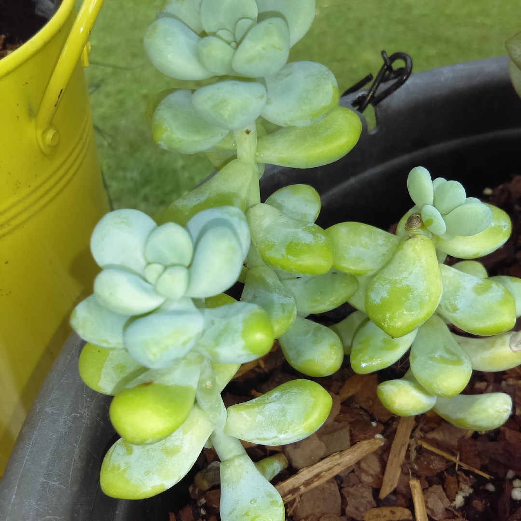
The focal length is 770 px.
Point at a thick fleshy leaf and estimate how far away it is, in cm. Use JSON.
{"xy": [155, 460], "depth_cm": 22.7}
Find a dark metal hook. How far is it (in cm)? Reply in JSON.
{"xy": [381, 79], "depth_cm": 31.8}
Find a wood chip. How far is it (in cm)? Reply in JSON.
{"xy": [325, 469], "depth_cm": 28.7}
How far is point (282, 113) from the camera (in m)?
0.23
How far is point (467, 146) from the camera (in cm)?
36.2
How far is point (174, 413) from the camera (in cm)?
20.9
